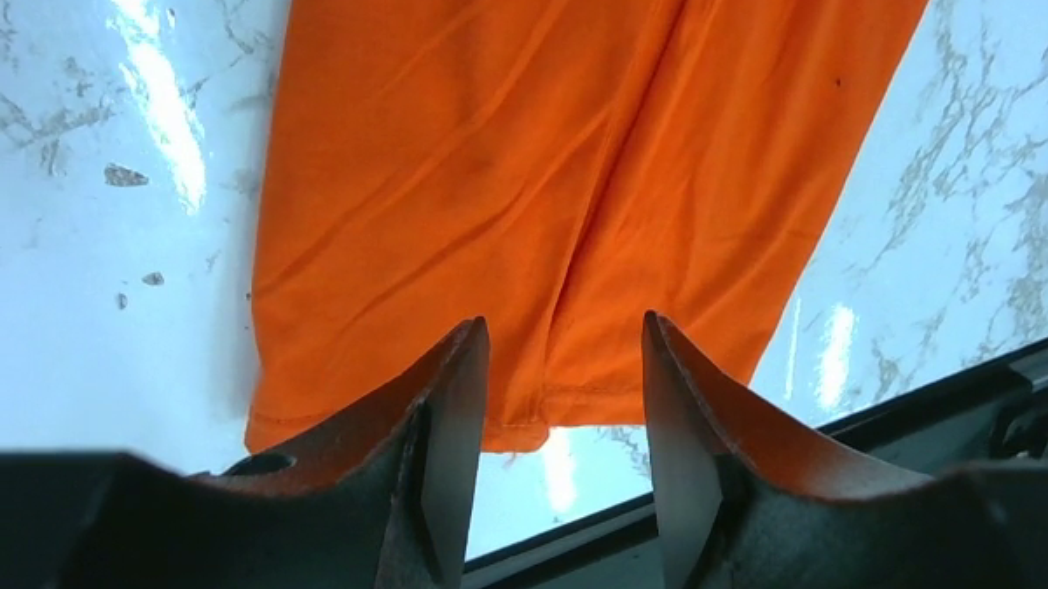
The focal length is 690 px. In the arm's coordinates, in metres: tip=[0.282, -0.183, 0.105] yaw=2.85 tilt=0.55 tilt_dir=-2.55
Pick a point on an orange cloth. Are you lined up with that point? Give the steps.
Orange cloth: at (591, 55)
Going straight down, the gripper lands at: (464, 188)
Gap right in the picture ≈ 0.044 m
Gap up in the picture ≈ 0.039 m
Picture right, in the arm's axes = (cos(yaw), sin(yaw)) = (cos(2.85), sin(2.85)) = (-0.958, 0.287)
Picture up, in the arm's axes = (-sin(yaw), cos(yaw)) = (-0.287, -0.958)
Move = gap right * picture right + gap up * picture up = 0.044 * (-0.958, 0.287) + 0.039 * (-0.287, -0.958) = (-0.053, -0.025) m
Target = tip + move = (0.282, -0.183) + (-0.053, -0.025) = (0.229, -0.208) m
Distance to move = sqrt((-0.053)^2 + (-0.025)^2) = 0.059 m
Lined up (within 0.02 m)? 0.059 >= 0.02, so no
